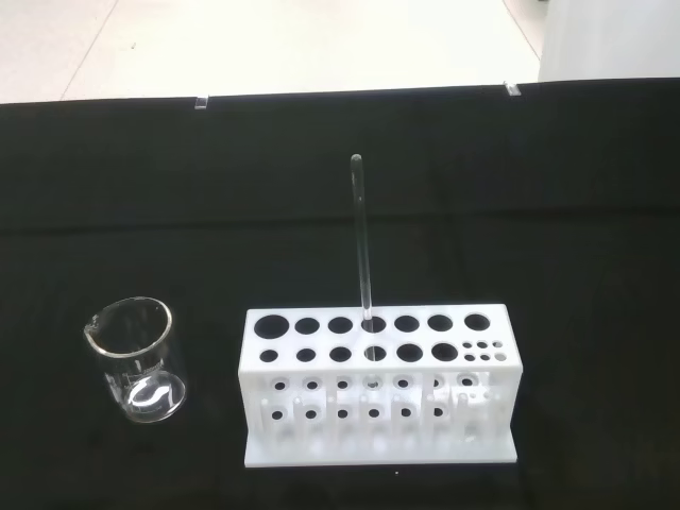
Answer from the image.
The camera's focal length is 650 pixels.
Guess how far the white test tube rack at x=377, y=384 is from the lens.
54.2 cm
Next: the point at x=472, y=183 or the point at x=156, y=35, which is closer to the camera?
the point at x=472, y=183
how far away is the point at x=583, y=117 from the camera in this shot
99.6 cm
